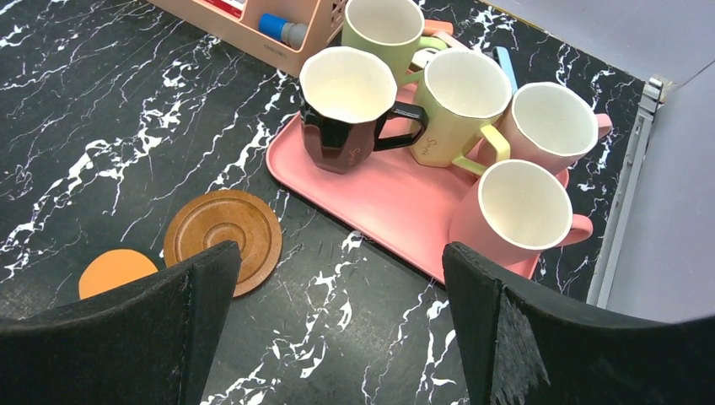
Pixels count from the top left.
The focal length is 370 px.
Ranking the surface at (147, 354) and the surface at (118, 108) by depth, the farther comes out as the surface at (118, 108).
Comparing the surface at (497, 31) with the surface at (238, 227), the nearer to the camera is the surface at (238, 227).
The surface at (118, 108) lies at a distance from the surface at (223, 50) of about 14.0 cm.
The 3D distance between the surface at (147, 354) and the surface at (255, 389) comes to 26.4 cm.
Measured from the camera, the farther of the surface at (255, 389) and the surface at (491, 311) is the surface at (255, 389).
